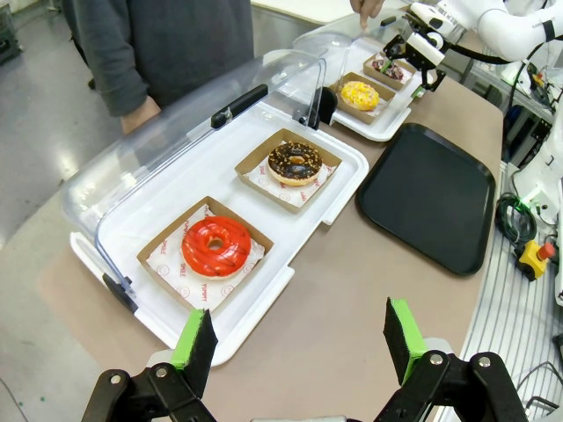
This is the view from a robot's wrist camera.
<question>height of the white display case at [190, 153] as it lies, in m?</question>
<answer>It stands 0.212 metres high.</answer>
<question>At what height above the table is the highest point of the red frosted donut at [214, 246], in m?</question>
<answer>Its top is 0.043 metres up.</answer>
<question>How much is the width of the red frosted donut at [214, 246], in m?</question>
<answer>Around 0.090 metres, I'd say.</answer>
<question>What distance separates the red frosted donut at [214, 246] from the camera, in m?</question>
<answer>It's 0.437 metres away.</answer>
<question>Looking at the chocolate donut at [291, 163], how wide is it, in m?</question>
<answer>Maybe 0.092 metres.</answer>
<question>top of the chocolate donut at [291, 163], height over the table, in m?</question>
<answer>It reaches 0.033 metres.</answer>
